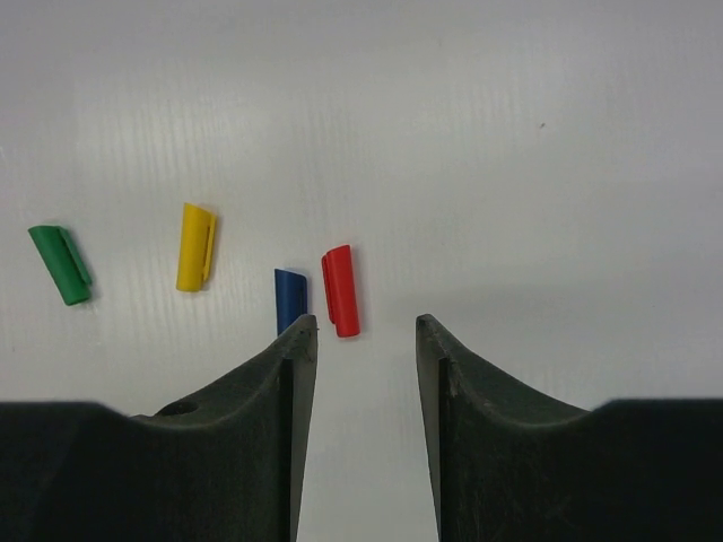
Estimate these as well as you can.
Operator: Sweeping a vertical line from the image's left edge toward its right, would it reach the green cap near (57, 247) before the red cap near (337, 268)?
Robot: Yes
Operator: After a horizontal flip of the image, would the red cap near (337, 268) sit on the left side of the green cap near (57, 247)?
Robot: Yes
